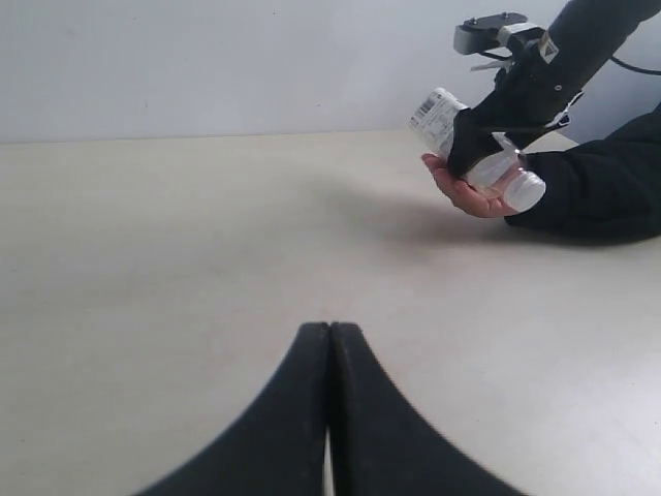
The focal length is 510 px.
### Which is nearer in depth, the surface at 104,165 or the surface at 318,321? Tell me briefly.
Should be the surface at 318,321.

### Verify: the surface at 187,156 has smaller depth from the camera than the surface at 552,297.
no

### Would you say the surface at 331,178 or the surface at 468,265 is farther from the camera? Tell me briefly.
The surface at 331,178.

